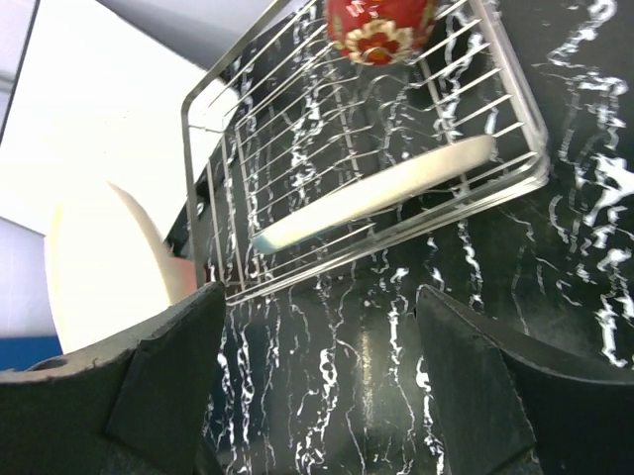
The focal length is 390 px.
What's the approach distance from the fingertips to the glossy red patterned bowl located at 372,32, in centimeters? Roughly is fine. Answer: 30 centimeters
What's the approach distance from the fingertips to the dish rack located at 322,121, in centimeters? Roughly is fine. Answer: 38 centimeters
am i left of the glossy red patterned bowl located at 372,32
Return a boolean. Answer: true
